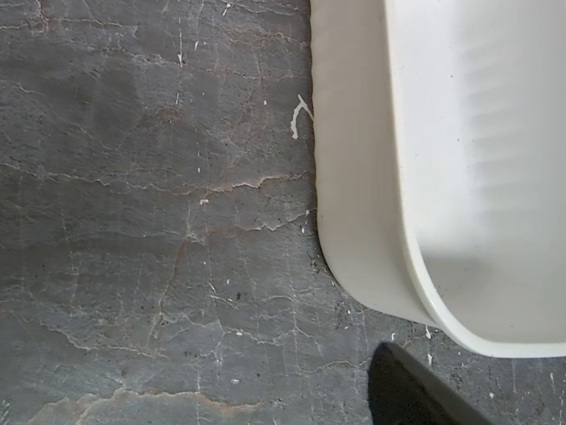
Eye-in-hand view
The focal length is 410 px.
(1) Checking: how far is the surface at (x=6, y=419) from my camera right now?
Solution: 0.141m
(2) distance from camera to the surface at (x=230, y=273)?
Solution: 0.205m
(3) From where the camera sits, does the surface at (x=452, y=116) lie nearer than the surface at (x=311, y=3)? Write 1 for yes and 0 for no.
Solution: 0
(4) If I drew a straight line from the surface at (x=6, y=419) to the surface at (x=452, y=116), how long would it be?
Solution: 0.316m
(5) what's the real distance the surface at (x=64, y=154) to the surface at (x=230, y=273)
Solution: 0.095m
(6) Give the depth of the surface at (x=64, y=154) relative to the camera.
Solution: 0.160m
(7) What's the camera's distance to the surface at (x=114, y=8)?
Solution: 0.179m
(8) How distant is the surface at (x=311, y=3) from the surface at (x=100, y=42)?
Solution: 0.136m
